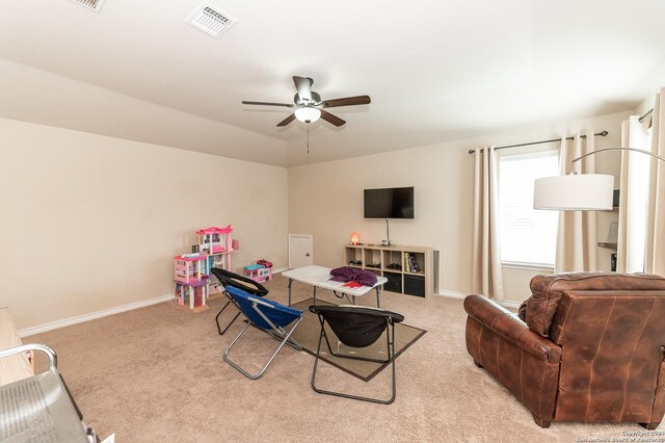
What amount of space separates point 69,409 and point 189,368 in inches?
76.2

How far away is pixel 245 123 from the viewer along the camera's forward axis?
13.4ft

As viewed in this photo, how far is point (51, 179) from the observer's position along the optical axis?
341cm

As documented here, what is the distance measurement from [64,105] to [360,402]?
13.7ft

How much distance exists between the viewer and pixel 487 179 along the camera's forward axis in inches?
156

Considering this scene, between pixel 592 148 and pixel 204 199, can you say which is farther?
pixel 204 199

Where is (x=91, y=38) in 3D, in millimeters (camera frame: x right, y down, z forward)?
(-1833, -1389, 2154)

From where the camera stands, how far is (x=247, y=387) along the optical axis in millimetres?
2219

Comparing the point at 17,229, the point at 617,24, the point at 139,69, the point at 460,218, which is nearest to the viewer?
the point at 617,24

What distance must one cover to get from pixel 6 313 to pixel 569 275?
4.29 m

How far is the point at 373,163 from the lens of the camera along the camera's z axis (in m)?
5.24

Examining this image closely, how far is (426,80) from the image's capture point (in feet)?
9.37

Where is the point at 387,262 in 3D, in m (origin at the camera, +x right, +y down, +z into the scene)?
(0.97, 0.73, 5.02)

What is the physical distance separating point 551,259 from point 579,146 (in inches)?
57.9

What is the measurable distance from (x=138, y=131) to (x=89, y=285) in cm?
213

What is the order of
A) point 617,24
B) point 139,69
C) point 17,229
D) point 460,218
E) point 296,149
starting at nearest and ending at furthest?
point 617,24 → point 139,69 → point 17,229 → point 460,218 → point 296,149

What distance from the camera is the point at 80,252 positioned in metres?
3.64

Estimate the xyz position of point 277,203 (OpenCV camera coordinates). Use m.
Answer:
(-1.23, -0.41, 6.36)

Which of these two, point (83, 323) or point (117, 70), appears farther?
point (83, 323)

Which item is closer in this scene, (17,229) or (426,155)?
(17,229)

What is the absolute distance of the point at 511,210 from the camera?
4047mm

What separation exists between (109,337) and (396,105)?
4243 mm

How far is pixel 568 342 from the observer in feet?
5.57
